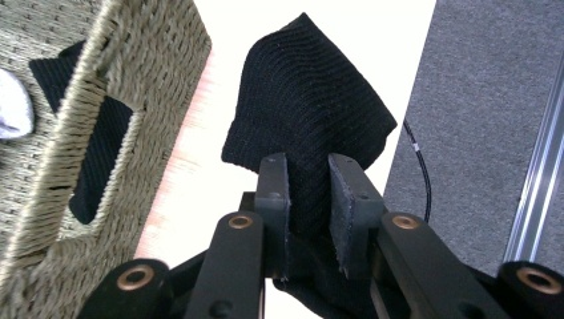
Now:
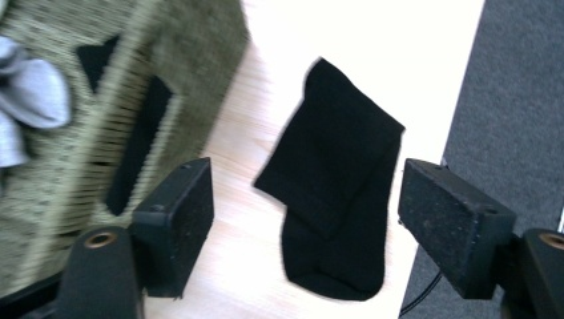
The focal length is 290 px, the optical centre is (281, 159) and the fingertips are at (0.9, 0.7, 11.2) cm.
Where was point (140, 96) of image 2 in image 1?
[92, 121]
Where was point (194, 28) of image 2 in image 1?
[151, 48]
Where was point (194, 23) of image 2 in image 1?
[150, 43]
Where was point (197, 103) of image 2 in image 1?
[158, 114]
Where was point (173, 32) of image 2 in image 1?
[127, 56]
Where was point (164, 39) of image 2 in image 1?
[114, 64]
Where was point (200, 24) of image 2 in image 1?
[157, 43]
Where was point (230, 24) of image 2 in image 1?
[190, 36]
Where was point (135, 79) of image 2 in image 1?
[85, 107]
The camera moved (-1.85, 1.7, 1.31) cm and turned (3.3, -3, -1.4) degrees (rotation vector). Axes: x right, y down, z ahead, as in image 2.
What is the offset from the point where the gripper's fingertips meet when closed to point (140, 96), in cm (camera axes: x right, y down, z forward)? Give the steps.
In image 1: (92, 121)
Lens distortion: small
Without the rotation = (92, 121) rotated by (-3.3, 3, 1.4) degrees = (115, 135)
Disparity in y = 135 - 96 = 39 px
Pixels from centre = 135 - 159 = -24 px
Depth = (focal length * move down - pixels from centre * move ahead) / disparity = (290 * 1.7 - (-24) * 1.31) / 39 = (493 - (-31.44)) / 39 = 524.44 / 39 = 13.4 cm
Right of the camera = (x - centre x) * depth / focal length = (140 - 281) * 13.4 / 290 = -6.5 cm
Down from the camera = (y - centre y) * depth / focal length = (96 - 159) * 13.4 / 290 = -2.9 cm
Offset = (right, down, depth) - fingertips = (-6.5, -2.9, 13.4) - (0.9, 0.7, 11.2) = (-7.4, -3.6, 2.2) cm
Between the fingers? no
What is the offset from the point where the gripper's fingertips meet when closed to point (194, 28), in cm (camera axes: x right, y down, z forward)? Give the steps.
In image 1: (151, 48)
Lens distortion: small
Without the rotation = (151, 48) rotated by (-3.3, 3, 1.4) degrees = (174, 66)
Disparity in y = 66 - 28 = 38 px
Pixels from centre = 66 - 159 = -93 px
Depth = (focal length * move down - pixels from centre * move ahead) / disparity = (290 * 1.7 - (-93) * 1.31) / 38 = (493 - (-121.83)) / 38 = 614.83 / 38 = 16.2 cm
Right of the camera = (x - centre x) * depth / focal length = (194 - 281) * 16.2 / 290 = -4.9 cm
Down from the camera = (y - centre y) * depth / focal length = (28 - 159) * 16.2 / 290 = -7.3 cm
Offset = (right, down, depth) - fingertips = (-4.9, -7.3, 16.2) - (0.9, 0.7, 11.2) = (-5.8, -8.0, 5.0) cm
Between the fingers? no
